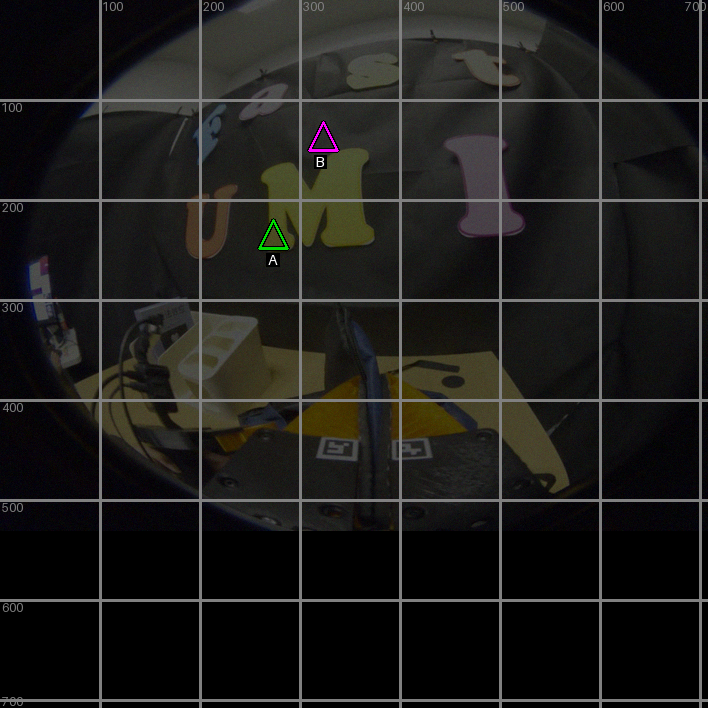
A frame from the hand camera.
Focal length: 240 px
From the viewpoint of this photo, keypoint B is 638 millimeters away.
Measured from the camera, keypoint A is 690 millimeters away.
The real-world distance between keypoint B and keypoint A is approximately 385 millimeters.
